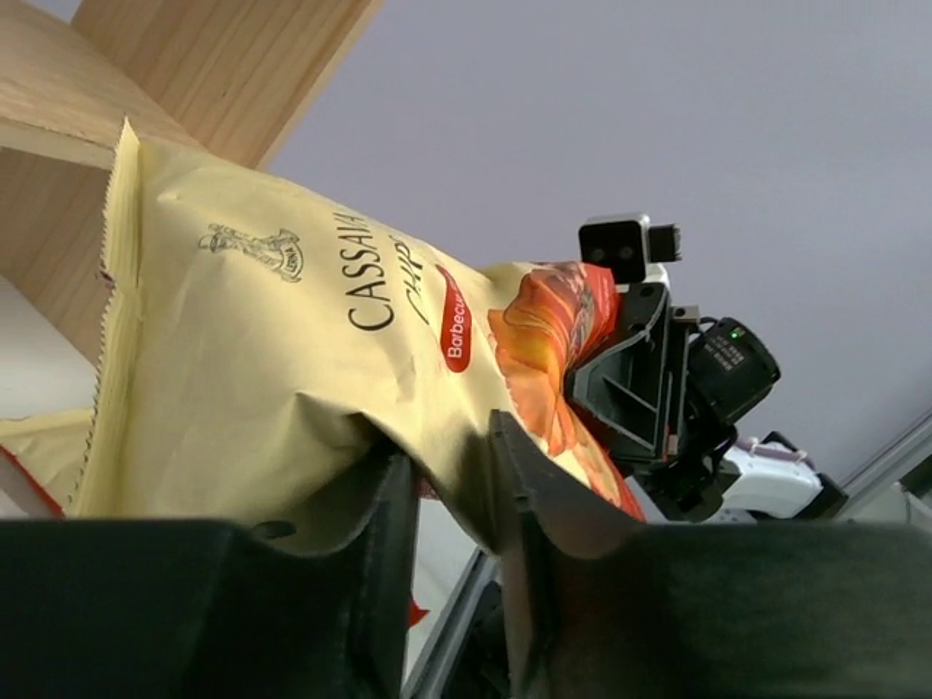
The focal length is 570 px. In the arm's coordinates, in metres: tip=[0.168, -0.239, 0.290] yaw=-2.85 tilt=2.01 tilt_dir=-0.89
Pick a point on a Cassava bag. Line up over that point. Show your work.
Cassava bag: at (283, 328)
Going straight down, the gripper lands at: (460, 428)
Error right in the picture ≈ -0.048 m
Error up in the picture ≈ -0.035 m (as if seen from straight overhead; perspective puts the point's pixel above the landing spot)
Picture right, in the arm's axes = (cos(yaw), sin(yaw)) = (cos(-2.85), sin(-2.85)) = (-0.958, -0.287)
Picture up, in the arm's axes = (-sin(yaw), cos(yaw)) = (0.287, -0.958)
Move = error right * picture right + error up * picture up = -0.048 * (-0.958, -0.287) + (-0.035) * (0.287, -0.958) = (0.036, 0.047) m
Target = tip + move = (0.168, -0.239) + (0.036, 0.047) = (0.204, -0.192) m
Length of the move = sqrt(0.036^2 + 0.047^2) = 0.059 m
Lined up before the move (within 0.02 m)? 0.059 >= 0.02, so no
